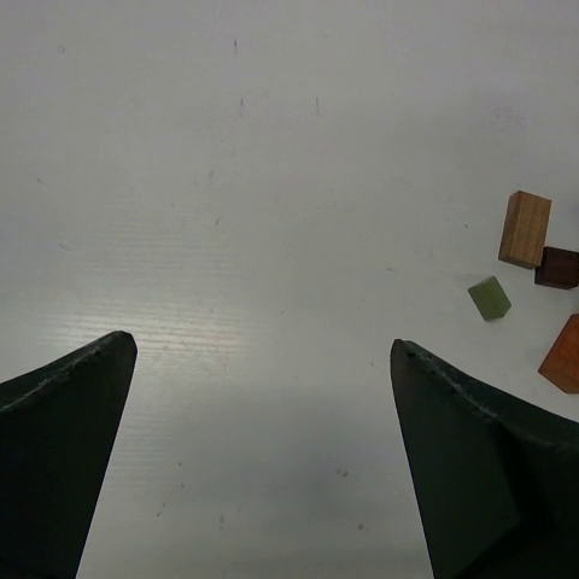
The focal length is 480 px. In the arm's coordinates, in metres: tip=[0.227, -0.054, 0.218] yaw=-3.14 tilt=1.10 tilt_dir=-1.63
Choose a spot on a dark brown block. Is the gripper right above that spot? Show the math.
Dark brown block: pixel (559, 270)
Going straight down, the gripper lands at: (236, 375)
Offset right in the picture ≈ 0.257 m
Offset up in the picture ≈ 0.086 m
Picture right, in the arm's axes = (cos(yaw), sin(yaw)) = (cos(-3.14), sin(-3.14)) = (-1.000, -0.002)
Picture up, in the arm's axes = (-sin(yaw), cos(yaw)) = (0.002, -1.000)
Move = offset right * picture right + offset up * picture up = 0.257 * (-1.000, -0.002) + 0.086 * (0.002, -1.000) = (-0.257, -0.087) m
New position = tip + move = (0.227, -0.054) + (-0.257, -0.087) = (-0.030, -0.141) m
Length of the move = sqrt((-0.257)^2 + (-0.087)^2) = 0.271 m
Lined up (within 0.02 m)? 0.271 >= 0.02, so no
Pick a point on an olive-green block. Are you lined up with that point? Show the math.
Olive-green block: pixel (489, 296)
Going straight down, the gripper lands at: (236, 375)
Offset right in the picture ≈ 0.198 m
Offset up in the picture ≈ 0.065 m
Picture right, in the arm's axes = (cos(yaw), sin(yaw)) = (cos(-3.14), sin(-3.14)) = (-1.000, -0.002)
Picture up, in the arm's axes = (-sin(yaw), cos(yaw)) = (0.002, -1.000)
Move = offset right * picture right + offset up * picture up = 0.198 * (-1.000, -0.002) + 0.065 * (0.002, -1.000) = (-0.198, -0.065) m
New position = tip + move = (0.227, -0.054) + (-0.198, -0.065) = (0.029, -0.119) m
Length of the move = sqrt((-0.198)^2 + (-0.065)^2) = 0.208 m
Lined up (within 0.02 m)? 0.208 >= 0.02, so no
